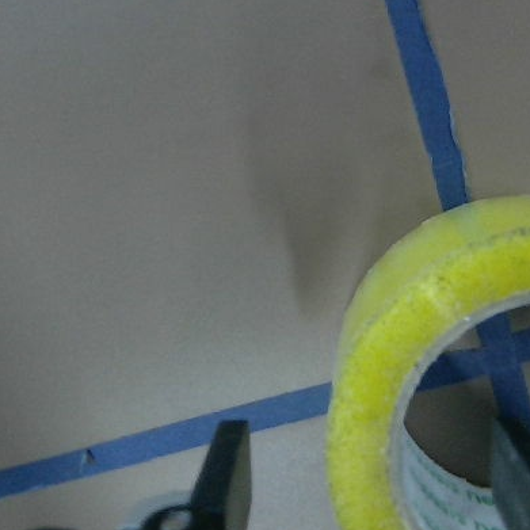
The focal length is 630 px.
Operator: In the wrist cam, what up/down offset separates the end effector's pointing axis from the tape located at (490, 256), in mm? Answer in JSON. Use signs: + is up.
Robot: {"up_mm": 53}
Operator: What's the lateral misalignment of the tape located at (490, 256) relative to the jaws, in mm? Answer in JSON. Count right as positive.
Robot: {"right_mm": 25}
